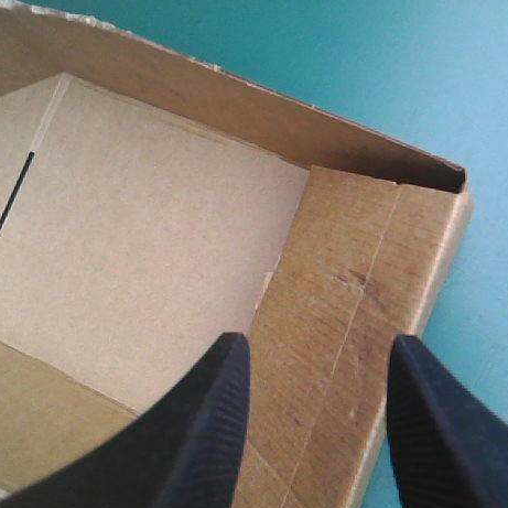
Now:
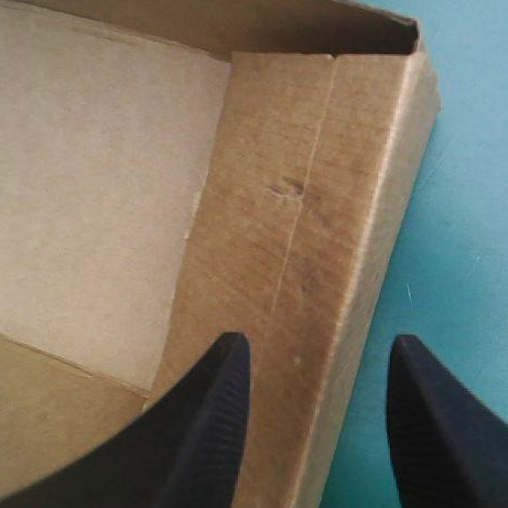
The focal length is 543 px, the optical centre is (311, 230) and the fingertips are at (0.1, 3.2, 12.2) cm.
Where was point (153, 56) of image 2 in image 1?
[233, 153]
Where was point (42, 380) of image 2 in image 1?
[104, 420]
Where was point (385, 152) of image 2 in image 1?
[434, 262]
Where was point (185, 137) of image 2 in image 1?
[252, 222]
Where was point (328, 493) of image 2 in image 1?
out of view
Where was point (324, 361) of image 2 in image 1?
[374, 416]
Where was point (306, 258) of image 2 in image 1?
[365, 335]
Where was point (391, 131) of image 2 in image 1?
[441, 247]
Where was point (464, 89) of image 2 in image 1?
[488, 209]
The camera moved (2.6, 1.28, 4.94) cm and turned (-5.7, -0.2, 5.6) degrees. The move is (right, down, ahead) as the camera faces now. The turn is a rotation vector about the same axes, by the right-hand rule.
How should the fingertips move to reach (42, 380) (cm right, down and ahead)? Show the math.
In image 1: (104, 420)
Lens distortion: small
Corrected for the turn = (104, 420) rotated by (5.7, 0.2, -5.6) degrees = (129, 379)
Disparity in x = 129 − 42 = 87 px
Pixels from centre = 129 − 311 = -182 px
Depth = (focal length × move right − pixels from centre × move ahead) ÷ disparity = (543 × 2.6 − (-182) × 4.94) ÷ 87 = (1411.8 − (-899.08)) ÷ 87 = 2310.88 ÷ 87 = 26.6 cm
Right of the camera ≈ -13.0 cm
Down from the camera ≈ 7.3 cm
Offset = (right, down, depth) − fingertips = (-13.0, 7.3, 26.6) − (0.1, 3.2, 12.2) = (-13.1, 4.1, 14.4) cm
Between the fingers? no
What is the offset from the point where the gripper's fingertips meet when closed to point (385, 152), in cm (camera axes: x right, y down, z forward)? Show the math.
In image 1: (434, 262)
Lens distortion: small
Corrected for the turn = (434, 262) rotated by (5.7, 0.2, -5.6) degrees = (436, 196)
Disparity in x = 436 − 385 = 51 px
Pixels from centre = 436 − 311 = 125 px
Depth = (focal length × move right − pixels from centre × move ahead) ÷ disparity = (543 × 2.6 − 125 × 4.94) ÷ 51 = (1411.8 − 617.5) ÷ 51 = 794.3 ÷ 51 = 15.6 cm
Right of the camera = (x − centre x) × depth ÷ focal length = (385 − 311) × 15.6 ÷ 543 = 2.1 cm
Down from the camera = (y − centre y) × depth ÷ focal length = (152 − 230) × 15.6 ÷ 543 = -2.2 cm
Offset = (right, down, depth) − fingertips = (2.1, -2.2, 15.6) − (0.1, 3.2, 12.2) = (2.0, -5.4, 3.4) cm
Between the fingers? no
